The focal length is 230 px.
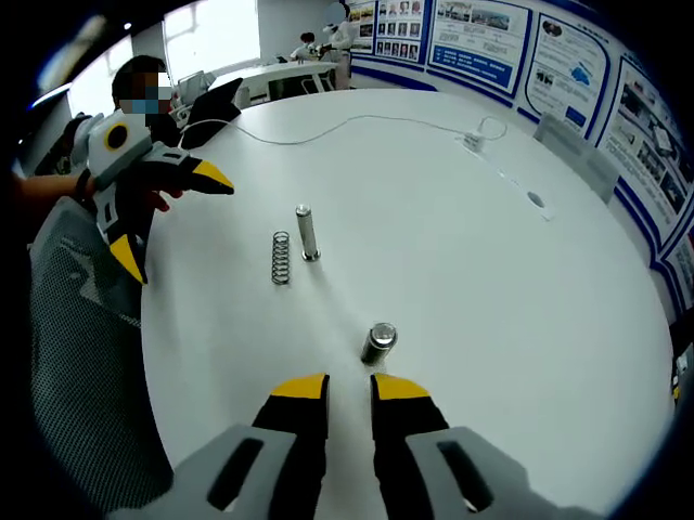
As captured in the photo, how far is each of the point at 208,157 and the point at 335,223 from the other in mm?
323

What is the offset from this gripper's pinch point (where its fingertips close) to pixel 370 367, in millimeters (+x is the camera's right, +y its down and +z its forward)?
(10, 11, 30)

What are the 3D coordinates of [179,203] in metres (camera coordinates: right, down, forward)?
(-0.255, -0.096, 0.260)

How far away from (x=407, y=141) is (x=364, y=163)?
12.5cm

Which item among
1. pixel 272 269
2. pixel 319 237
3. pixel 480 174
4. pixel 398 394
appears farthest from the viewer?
pixel 480 174

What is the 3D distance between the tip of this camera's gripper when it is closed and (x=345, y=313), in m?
0.060

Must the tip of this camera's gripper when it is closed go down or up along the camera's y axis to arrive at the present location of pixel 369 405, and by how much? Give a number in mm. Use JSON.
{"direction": "down", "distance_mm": 35}

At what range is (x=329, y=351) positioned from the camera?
161 millimetres

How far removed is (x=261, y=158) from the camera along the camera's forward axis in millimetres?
317

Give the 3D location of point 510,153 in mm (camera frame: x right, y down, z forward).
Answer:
(386, -279, 407)

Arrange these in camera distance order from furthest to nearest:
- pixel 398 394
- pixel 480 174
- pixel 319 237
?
pixel 480 174 → pixel 319 237 → pixel 398 394

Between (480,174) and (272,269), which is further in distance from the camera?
(480,174)

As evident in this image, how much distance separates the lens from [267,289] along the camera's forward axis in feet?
0.619

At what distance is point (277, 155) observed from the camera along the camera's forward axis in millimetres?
321

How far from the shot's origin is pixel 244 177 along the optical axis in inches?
11.32

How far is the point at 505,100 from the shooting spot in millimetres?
1294

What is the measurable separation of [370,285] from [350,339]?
50 millimetres

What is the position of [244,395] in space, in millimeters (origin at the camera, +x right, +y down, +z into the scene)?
(-79, 95, 137)

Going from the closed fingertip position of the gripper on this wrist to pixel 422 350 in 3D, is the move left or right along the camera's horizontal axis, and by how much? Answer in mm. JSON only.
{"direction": "right", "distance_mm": 51}

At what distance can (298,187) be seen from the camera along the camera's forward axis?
10.61 inches

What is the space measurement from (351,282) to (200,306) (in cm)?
14.3

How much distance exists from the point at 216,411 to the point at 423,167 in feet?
1.254

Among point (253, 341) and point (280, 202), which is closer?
point (253, 341)

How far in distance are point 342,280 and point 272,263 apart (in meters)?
0.062

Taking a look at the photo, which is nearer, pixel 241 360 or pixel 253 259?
pixel 241 360

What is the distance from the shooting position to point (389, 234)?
22.8cm

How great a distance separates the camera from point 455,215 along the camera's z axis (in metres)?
0.252
